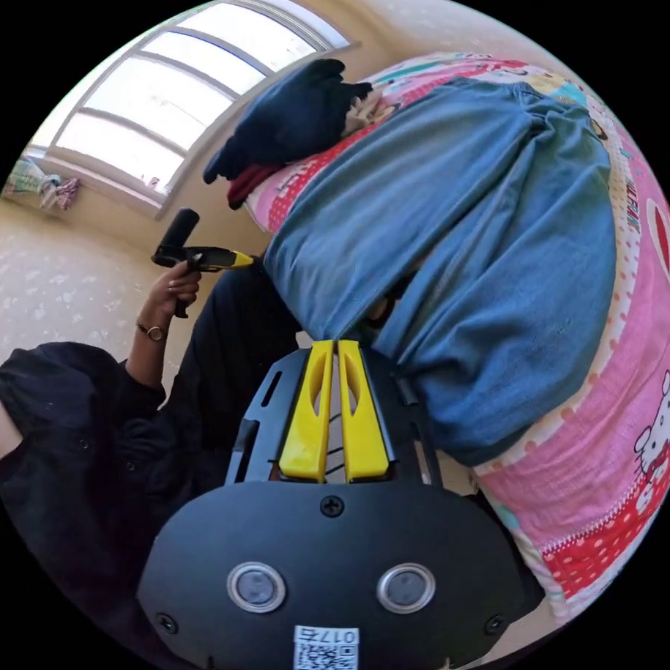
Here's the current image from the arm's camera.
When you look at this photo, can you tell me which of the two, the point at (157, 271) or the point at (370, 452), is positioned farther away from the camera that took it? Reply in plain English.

The point at (157, 271) is further away.

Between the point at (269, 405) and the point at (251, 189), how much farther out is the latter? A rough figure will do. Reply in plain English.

Something like 43 cm.

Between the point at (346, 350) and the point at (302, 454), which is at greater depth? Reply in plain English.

The point at (346, 350) is the more distant one.

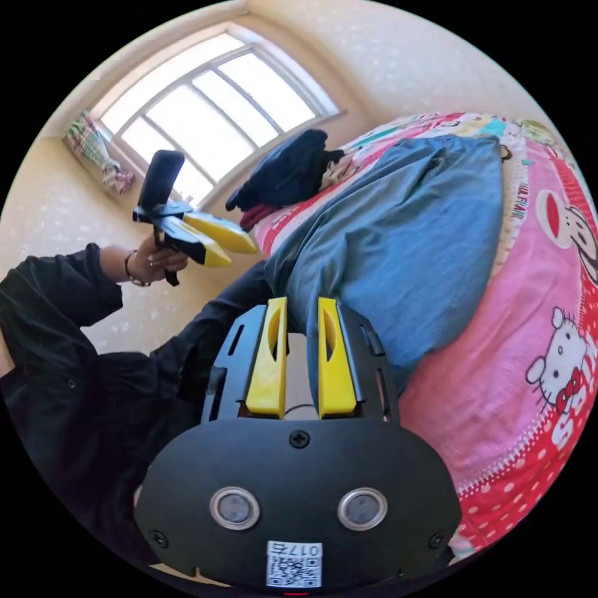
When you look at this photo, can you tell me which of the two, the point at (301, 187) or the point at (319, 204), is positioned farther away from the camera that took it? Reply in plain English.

The point at (301, 187) is further away.

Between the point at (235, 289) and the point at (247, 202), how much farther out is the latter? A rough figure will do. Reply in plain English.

Something like 23 cm.

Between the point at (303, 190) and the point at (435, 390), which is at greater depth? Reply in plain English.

The point at (303, 190) is the more distant one.

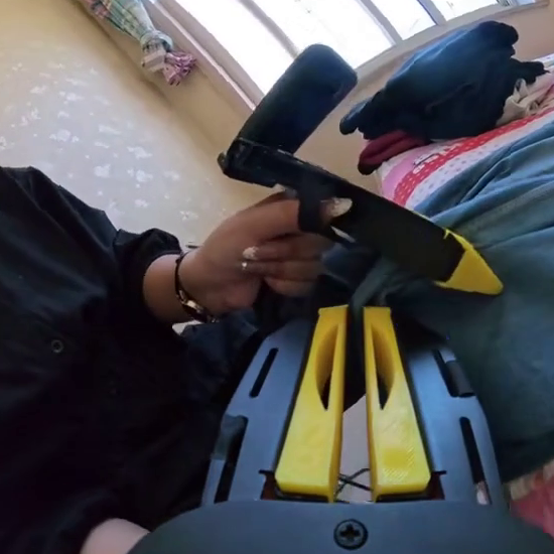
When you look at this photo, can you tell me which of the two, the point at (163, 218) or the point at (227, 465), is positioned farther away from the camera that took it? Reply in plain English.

The point at (163, 218) is further away.

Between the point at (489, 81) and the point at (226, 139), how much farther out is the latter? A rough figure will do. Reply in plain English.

Something like 123 cm.

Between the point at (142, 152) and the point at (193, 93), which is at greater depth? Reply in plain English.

The point at (193, 93) is the more distant one.

